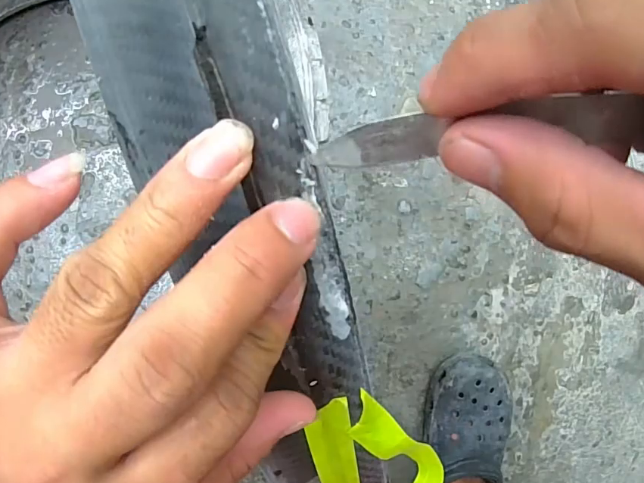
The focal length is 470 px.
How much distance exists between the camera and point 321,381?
151mm

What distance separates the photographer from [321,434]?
16.7 centimetres

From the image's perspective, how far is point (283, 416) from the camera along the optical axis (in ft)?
0.462

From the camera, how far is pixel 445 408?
48.0 centimetres

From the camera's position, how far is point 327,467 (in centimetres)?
18.4

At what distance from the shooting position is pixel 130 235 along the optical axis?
98mm

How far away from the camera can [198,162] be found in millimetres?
102

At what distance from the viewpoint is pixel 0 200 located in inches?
3.41
